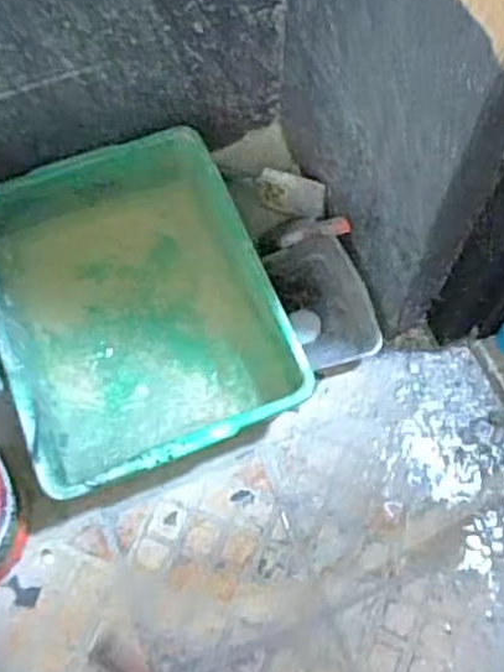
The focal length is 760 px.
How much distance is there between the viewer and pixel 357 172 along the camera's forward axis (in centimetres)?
85.5

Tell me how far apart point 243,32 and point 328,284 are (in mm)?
317

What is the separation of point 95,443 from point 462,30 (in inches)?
22.63

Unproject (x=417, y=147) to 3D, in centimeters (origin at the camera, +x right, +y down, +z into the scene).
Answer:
(15.1, -17.1, 68.6)

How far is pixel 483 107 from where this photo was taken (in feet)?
1.906

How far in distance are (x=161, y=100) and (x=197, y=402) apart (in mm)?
370

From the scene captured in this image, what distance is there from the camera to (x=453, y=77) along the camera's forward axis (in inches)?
22.99

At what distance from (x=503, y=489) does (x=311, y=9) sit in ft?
1.913

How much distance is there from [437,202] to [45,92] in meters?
0.452

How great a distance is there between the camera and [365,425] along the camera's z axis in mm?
922

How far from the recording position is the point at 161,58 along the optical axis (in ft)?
2.872

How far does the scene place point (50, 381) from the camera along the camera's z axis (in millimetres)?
907

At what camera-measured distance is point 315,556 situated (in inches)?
34.12

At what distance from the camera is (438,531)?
0.874m

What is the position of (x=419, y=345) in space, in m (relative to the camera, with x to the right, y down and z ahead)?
(0.212, 0.013, 0.955)

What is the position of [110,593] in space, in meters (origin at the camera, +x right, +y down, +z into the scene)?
(-0.158, 0.290, 0.855)

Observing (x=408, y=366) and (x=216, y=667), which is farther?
(x=408, y=366)

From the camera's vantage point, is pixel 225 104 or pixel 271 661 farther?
pixel 225 104

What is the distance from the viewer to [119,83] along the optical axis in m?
0.877

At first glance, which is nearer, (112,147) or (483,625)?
(483,625)

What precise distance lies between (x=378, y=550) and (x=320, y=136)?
50.3cm
